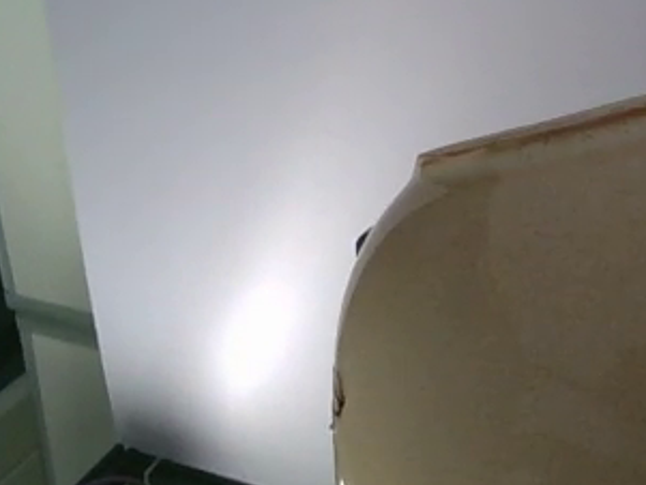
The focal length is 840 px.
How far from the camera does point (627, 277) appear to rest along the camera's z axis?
0.102 m

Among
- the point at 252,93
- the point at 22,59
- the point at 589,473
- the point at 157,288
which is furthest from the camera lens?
the point at 22,59

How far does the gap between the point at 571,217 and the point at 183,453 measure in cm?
86.1

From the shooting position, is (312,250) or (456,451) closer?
(456,451)

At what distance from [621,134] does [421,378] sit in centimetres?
4.2

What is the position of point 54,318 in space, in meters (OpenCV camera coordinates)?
(-0.406, 0.116, 1.308)

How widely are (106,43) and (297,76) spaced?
183mm

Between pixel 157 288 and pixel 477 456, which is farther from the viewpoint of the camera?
pixel 157 288

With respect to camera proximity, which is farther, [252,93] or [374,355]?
[252,93]

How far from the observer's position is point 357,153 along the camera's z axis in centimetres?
66.7

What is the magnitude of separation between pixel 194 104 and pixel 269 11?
11.2 centimetres

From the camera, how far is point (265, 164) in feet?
2.330

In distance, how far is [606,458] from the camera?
0.321 feet

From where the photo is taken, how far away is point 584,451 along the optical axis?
3.88 inches

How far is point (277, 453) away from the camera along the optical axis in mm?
853

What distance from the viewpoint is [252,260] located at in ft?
2.495

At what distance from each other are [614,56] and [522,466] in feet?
1.638

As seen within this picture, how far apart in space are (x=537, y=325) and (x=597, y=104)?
0.500 meters

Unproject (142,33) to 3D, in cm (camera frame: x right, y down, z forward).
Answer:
(-14.8, -17.3, 71.0)

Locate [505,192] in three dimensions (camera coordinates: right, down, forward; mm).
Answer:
(25, -7, 113)

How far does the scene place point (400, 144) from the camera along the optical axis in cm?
64.9

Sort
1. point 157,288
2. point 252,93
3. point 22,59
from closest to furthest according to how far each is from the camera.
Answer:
point 252,93 → point 157,288 → point 22,59

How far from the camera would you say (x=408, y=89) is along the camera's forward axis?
626 mm
